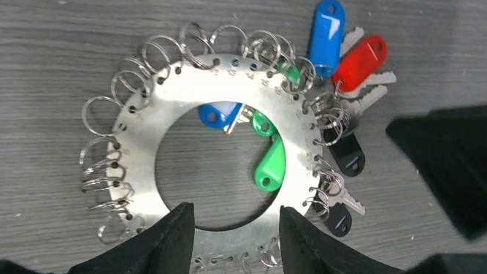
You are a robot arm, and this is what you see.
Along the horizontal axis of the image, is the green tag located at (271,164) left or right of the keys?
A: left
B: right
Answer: A
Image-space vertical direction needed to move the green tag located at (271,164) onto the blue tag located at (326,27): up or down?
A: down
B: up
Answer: B
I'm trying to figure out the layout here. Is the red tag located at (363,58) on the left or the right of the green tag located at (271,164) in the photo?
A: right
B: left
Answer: A
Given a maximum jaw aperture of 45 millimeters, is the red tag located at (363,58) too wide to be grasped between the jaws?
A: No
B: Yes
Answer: A
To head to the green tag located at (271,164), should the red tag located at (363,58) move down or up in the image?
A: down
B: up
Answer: A
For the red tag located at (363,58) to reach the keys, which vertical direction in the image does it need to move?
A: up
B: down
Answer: B
